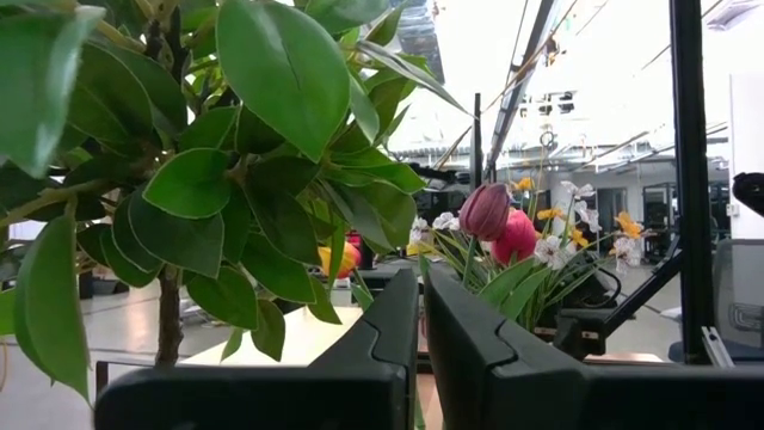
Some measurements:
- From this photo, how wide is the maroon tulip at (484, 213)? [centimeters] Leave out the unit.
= 3.7
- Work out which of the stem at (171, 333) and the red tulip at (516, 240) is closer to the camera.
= stem
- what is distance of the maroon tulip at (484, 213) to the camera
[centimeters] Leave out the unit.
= 31.0
